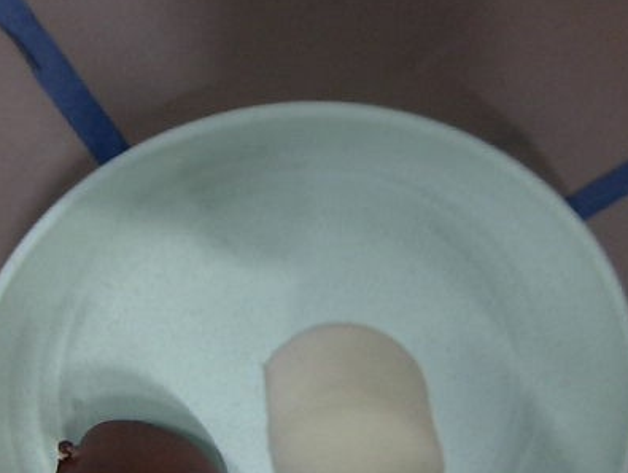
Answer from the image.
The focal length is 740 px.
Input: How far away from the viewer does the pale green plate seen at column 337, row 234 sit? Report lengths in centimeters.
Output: I'd estimate 21.9 cm.
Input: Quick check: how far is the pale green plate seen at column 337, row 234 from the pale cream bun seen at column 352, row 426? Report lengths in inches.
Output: The distance is about 3.4 in.
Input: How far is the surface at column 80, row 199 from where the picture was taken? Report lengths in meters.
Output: Approximately 0.188 m.
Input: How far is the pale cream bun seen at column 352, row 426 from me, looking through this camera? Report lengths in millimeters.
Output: 142 mm or so.
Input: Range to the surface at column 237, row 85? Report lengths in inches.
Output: Depth: 8.1 in.
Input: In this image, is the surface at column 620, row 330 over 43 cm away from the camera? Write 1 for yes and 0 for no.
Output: 0
